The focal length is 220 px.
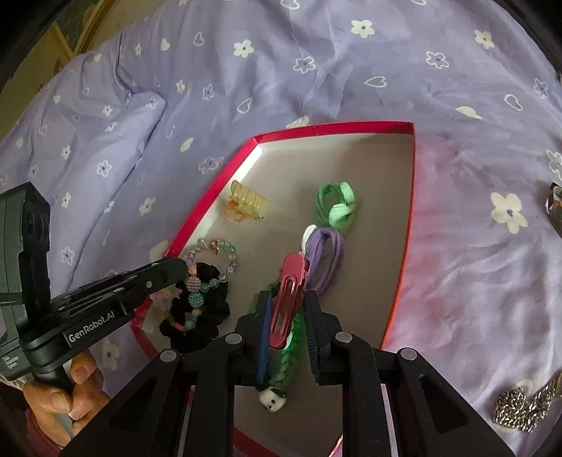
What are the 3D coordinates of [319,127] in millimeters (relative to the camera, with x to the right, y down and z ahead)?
(38, -125, 212)

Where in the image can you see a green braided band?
[291,347]

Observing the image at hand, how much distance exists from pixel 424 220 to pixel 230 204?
16.3 centimetres

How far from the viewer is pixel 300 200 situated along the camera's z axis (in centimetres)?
18.7

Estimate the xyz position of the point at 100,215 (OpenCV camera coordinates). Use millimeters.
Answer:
(-468, -64, 398)

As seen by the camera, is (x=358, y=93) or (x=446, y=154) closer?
(x=446, y=154)

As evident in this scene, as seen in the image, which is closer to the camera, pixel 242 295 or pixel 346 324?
pixel 346 324

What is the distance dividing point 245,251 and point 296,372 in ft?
0.340

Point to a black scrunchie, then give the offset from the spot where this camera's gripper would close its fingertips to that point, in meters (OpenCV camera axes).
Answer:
(210, 306), offset (-0.057, 0.012, 0.020)

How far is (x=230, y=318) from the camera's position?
0.495 feet

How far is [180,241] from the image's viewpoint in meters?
0.190

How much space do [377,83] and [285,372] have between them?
350 millimetres

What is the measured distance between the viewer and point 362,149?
0.191 meters

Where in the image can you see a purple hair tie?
(328,260)

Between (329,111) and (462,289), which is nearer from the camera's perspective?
(462,289)

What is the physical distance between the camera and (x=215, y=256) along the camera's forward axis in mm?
183

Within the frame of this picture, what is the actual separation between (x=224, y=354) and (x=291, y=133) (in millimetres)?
238

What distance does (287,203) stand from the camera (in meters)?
0.192

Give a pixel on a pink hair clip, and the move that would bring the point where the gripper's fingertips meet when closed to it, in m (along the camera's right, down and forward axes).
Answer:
[289, 291], offset (0.001, -0.009, -0.014)

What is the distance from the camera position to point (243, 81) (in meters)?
0.331

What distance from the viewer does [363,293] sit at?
0.405 feet
